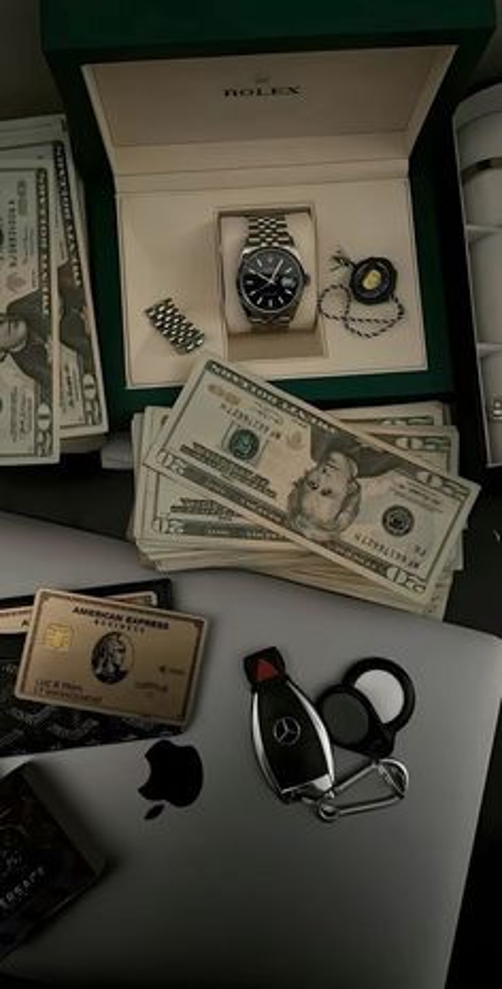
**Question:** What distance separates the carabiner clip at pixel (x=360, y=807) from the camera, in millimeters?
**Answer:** About 754 millimeters from the camera.

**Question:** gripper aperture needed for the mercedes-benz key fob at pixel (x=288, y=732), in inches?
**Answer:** Maybe 1.4 inches.

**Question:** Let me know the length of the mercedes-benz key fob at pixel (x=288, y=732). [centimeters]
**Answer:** It comes to about 7.8 centimeters.

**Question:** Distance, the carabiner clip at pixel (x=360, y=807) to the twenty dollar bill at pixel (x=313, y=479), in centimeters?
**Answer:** Just about 16.8 centimeters.

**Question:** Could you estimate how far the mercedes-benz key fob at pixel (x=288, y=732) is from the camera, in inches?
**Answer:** The mercedes-benz key fob at pixel (x=288, y=732) sits about 29.4 inches away.

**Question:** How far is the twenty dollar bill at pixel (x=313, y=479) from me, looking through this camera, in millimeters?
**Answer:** Its depth is about 776 millimeters.

